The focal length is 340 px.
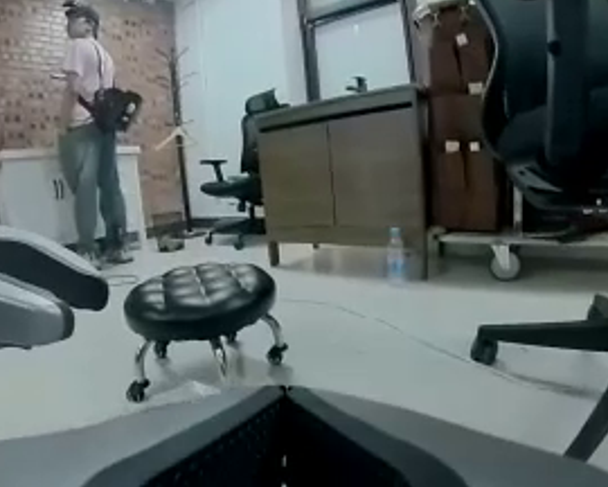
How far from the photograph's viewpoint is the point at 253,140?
2.63 metres

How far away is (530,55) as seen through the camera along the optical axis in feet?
1.59

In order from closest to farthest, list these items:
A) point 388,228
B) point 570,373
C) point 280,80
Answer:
point 570,373 → point 388,228 → point 280,80

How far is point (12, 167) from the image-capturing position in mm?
1651

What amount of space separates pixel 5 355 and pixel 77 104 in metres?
1.54

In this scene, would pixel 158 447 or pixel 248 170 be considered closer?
pixel 158 447

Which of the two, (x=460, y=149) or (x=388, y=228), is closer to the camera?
(x=460, y=149)

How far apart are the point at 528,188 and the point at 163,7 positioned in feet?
12.38

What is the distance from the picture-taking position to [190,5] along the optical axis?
9.434 feet

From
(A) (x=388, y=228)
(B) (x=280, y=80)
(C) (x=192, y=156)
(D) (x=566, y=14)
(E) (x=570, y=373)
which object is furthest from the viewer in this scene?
(C) (x=192, y=156)

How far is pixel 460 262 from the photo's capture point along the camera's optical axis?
1.49m

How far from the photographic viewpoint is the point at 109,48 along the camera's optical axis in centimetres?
249.0

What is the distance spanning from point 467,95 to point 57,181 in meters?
2.35

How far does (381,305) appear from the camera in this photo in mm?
1106

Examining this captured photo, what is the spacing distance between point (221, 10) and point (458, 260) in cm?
291.7

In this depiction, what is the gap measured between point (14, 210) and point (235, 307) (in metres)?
1.98

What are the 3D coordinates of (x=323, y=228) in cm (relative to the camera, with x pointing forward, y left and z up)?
(149.4, -8.4, 6.5)

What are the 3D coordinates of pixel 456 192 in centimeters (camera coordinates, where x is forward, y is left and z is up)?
(121.1, -57.0, 18.7)

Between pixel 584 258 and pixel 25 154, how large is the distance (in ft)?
10.22

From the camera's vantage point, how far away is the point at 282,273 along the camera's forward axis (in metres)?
1.58

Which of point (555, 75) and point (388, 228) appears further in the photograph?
point (388, 228)

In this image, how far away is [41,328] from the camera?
136mm

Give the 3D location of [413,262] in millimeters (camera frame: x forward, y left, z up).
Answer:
(1326, -436, -77)
